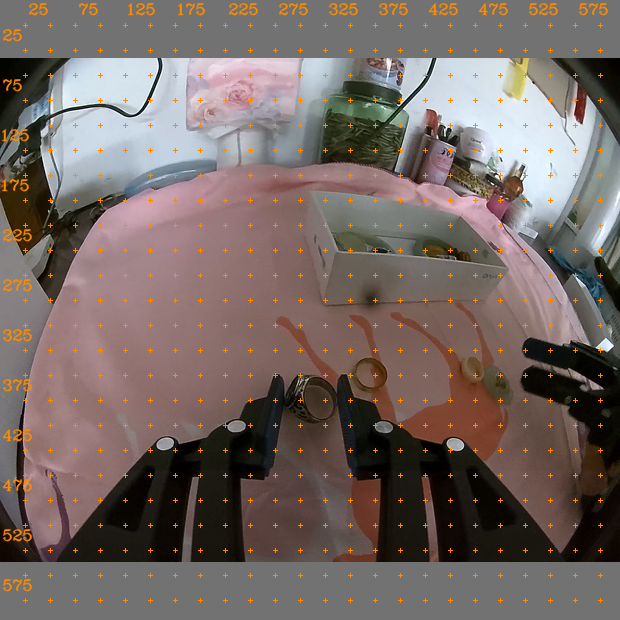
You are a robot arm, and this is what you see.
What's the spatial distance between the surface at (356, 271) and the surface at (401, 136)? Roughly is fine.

My estimate is 27cm.

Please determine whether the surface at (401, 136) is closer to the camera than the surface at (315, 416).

No.

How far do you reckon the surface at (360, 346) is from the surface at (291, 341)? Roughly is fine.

Approximately 4cm.

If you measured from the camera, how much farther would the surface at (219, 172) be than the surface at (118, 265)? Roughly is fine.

The surface at (219, 172) sits 7cm further back.

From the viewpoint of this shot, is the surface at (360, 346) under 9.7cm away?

No.

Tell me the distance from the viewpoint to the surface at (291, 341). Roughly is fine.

15cm.

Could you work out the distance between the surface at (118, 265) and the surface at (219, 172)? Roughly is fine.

It's about 16cm.

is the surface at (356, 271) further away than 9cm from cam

Yes.

